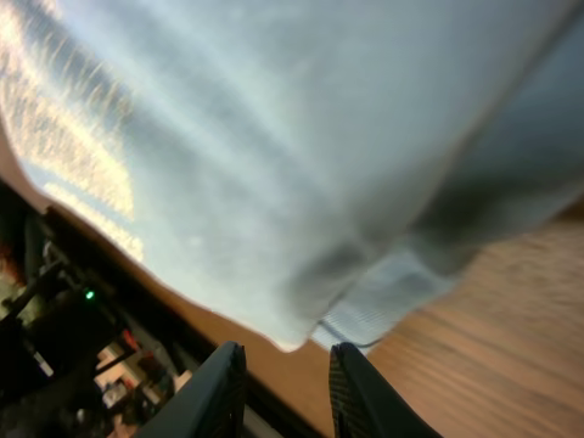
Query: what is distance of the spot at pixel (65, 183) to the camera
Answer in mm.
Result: 130 millimeters
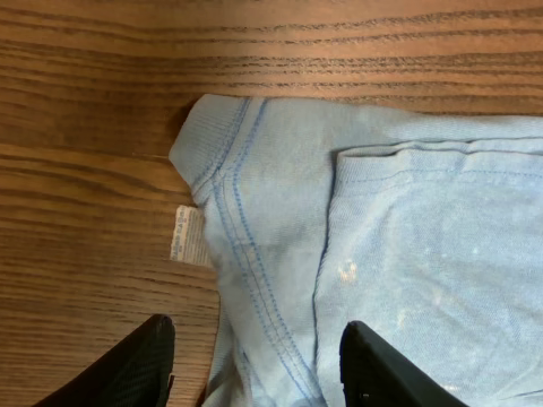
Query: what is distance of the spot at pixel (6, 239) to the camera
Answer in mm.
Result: 154 millimeters
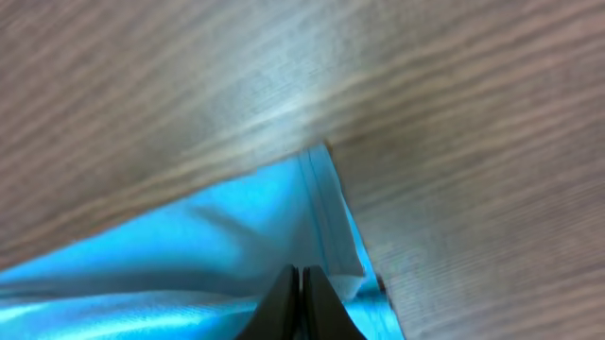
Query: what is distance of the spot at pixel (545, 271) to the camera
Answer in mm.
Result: 182 millimeters
